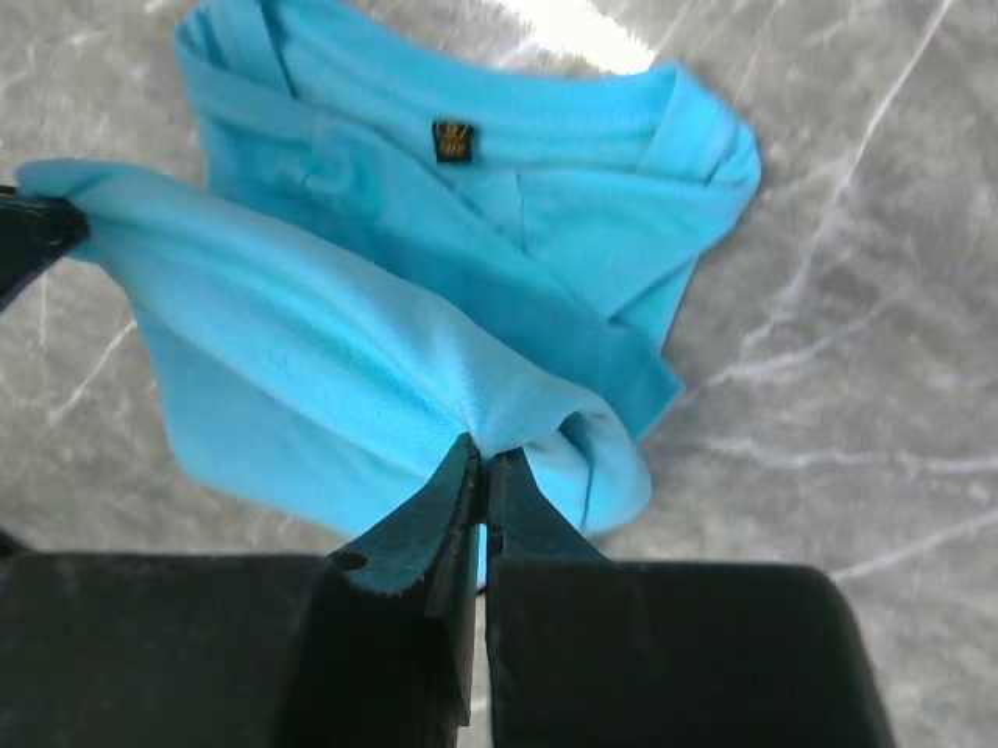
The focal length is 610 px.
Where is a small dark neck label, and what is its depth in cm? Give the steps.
Location: (452, 136)
Endpoints: (453, 122), (453, 162)
Span in the image = 162 - 122 = 40 px
Physical span: about 1.5 cm
Distance from the camera = focal length * physical span / span in the image = 610 * 1.5 / 40 = 22.9 cm
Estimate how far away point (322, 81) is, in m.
0.241
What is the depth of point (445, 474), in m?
0.113
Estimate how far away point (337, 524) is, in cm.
29.3
